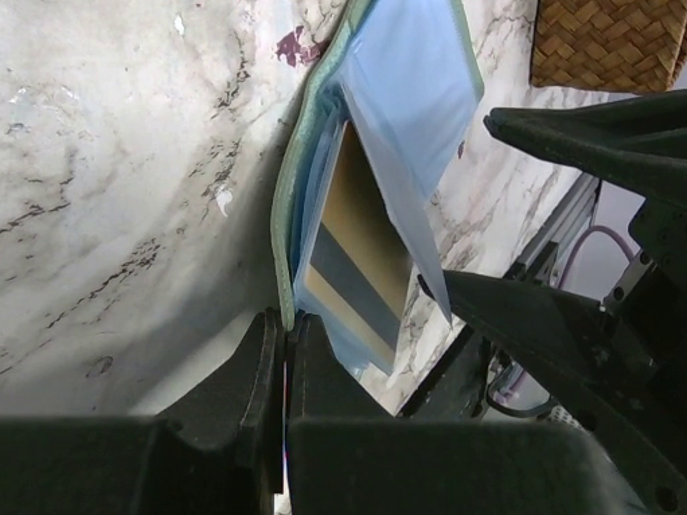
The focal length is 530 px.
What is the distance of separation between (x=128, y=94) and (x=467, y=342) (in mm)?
341

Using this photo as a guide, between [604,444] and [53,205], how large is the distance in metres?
0.192

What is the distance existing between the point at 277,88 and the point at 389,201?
0.052 meters

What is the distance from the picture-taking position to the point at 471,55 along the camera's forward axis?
0.802 feet

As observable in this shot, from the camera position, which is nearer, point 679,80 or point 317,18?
point 317,18

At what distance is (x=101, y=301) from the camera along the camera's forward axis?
0.382ft

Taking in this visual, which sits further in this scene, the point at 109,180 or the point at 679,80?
the point at 679,80

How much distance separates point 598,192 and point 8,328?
0.757 m

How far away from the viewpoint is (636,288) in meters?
0.223

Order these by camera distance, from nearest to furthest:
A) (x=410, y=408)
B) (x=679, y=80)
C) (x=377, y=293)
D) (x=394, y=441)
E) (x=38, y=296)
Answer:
(x=394, y=441)
(x=38, y=296)
(x=377, y=293)
(x=410, y=408)
(x=679, y=80)

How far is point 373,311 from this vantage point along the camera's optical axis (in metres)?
0.184

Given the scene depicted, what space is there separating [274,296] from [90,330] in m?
0.067

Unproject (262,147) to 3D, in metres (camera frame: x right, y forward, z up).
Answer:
(-0.023, 0.148, 0.031)

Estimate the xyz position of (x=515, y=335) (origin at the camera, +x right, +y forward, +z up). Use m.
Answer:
(0.064, 0.201, -0.029)

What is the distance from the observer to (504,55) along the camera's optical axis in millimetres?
297

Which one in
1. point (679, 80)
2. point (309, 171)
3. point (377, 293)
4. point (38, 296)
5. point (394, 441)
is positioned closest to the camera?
point (394, 441)

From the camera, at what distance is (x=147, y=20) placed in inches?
4.24

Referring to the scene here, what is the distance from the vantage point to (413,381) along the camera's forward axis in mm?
315

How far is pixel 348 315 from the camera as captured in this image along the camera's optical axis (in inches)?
6.58

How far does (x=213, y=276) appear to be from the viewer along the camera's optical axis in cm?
14.5

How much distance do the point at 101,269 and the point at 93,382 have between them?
0.092 ft

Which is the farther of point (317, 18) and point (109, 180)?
point (317, 18)

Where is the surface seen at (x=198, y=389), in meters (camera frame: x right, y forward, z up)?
(-0.025, 0.089, -0.023)
